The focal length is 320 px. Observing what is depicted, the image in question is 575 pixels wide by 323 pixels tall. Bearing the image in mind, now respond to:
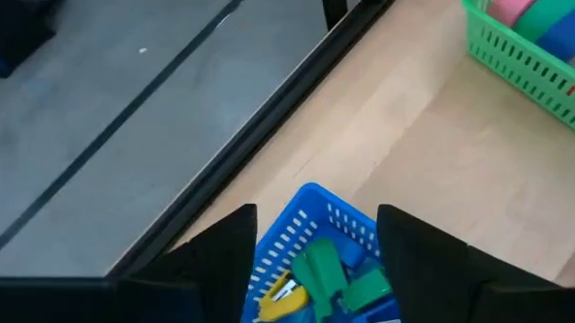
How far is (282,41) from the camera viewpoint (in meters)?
1.488

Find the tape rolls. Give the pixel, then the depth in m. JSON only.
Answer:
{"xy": [531, 0], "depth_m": 0.230}

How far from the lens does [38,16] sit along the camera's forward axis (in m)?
2.113

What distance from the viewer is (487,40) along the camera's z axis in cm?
25.2

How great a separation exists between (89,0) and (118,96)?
0.969 meters

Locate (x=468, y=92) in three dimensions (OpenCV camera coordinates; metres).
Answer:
(0.159, -0.060, 0.273)

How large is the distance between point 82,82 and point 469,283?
2126 mm

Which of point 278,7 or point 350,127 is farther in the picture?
point 278,7

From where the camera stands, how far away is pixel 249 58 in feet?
4.926

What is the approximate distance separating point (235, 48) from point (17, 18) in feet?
4.696

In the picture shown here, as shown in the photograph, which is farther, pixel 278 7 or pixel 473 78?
pixel 278 7

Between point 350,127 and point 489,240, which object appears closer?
point 489,240

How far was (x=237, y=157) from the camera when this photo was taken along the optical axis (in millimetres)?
292

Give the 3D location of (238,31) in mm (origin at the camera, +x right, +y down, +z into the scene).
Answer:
(-252, -661, 1597)

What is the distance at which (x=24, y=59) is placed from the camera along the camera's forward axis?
1.992 meters

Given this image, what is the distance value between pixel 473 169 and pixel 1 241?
6.383ft

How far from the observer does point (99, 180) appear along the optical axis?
1439 millimetres

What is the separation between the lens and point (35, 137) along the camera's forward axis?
167.9 centimetres
